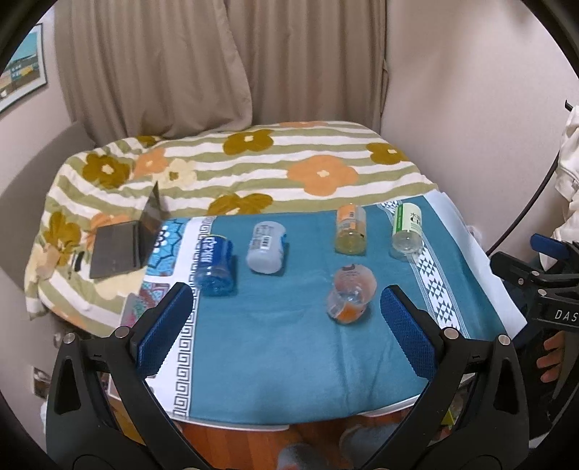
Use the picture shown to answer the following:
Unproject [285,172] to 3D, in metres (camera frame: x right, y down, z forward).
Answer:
(-0.009, -0.203, 0.908)

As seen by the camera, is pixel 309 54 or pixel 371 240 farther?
pixel 309 54

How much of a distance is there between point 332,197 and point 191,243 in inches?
21.00

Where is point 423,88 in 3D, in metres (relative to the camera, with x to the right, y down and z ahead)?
(0.710, -0.697, 0.853)

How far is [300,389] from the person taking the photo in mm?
240

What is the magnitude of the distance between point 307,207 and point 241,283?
1.490ft

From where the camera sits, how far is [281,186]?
0.852m

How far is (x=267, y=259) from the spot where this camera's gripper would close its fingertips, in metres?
0.219

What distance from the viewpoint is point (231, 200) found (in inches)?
31.83

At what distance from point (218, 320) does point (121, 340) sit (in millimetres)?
289

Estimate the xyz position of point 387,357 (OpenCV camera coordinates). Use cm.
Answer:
(14.9, 20.3, 26.3)

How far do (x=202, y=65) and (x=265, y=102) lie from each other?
18.74 inches

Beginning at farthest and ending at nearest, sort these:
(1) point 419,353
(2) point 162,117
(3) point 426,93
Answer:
(2) point 162,117, (3) point 426,93, (1) point 419,353

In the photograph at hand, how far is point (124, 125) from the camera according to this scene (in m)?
1.124

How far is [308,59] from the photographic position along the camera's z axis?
3.629 feet

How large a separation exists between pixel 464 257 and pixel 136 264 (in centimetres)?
90.7

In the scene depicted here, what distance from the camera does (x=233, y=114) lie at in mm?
1224

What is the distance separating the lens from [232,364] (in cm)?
26.7

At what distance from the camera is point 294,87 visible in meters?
1.236

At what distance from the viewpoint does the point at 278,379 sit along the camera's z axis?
25.3 centimetres

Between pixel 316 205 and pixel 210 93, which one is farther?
pixel 210 93

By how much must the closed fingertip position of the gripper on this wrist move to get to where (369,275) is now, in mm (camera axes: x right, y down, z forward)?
(108, 37, 145)

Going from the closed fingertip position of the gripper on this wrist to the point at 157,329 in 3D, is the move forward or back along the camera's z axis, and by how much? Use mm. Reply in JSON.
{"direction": "back", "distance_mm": 62}

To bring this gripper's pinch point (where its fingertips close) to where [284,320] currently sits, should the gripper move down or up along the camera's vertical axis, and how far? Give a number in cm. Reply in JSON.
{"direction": "down", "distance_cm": 11.7}

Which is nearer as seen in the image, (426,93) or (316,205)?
(316,205)

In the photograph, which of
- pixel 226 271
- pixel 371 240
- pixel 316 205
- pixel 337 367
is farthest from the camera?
pixel 316 205

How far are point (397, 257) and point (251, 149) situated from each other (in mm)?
860
